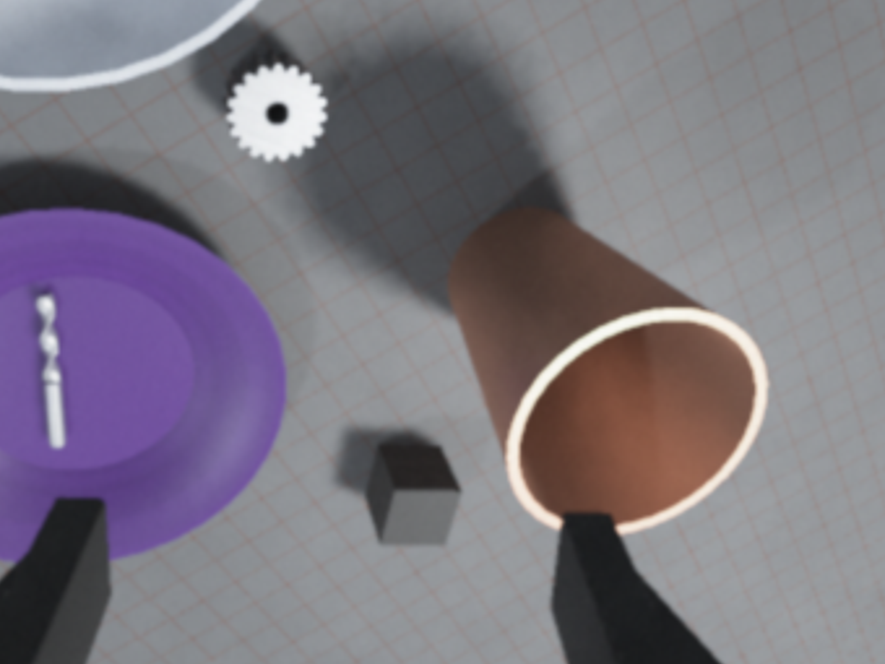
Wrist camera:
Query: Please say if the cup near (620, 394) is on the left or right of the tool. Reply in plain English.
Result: The cup near (620, 394)? right.
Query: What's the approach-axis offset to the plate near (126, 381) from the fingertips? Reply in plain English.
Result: Looks like 19.8 centimetres.
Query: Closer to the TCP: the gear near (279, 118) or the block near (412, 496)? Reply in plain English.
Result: The gear sits closer.
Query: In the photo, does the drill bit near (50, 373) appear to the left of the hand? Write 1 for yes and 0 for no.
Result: 1
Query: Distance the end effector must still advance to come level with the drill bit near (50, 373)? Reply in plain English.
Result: 18.7 centimetres ahead.
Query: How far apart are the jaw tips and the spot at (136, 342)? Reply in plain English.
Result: approx 22.0 centimetres
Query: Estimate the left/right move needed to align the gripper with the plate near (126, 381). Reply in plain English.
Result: Something like 8.4 centimetres to the left.
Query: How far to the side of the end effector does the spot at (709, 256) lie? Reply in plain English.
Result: Approximately 15.6 centimetres to the right.
